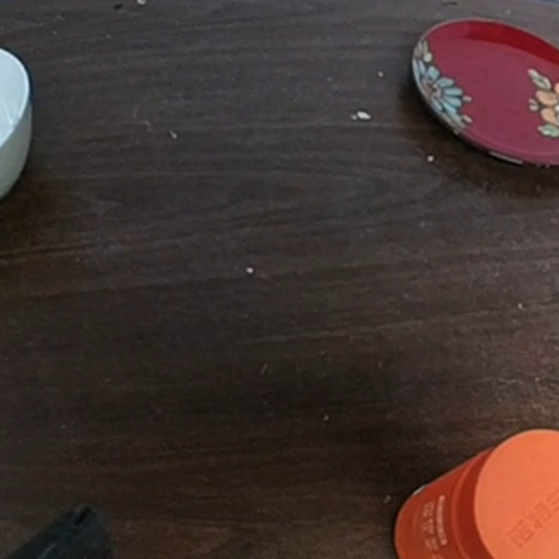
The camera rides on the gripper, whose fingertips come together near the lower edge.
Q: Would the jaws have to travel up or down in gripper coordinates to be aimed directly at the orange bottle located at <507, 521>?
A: down
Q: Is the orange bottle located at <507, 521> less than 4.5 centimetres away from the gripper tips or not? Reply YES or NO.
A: NO
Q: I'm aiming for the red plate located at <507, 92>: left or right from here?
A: right
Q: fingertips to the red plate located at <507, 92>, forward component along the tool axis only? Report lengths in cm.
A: 36.9 centimetres
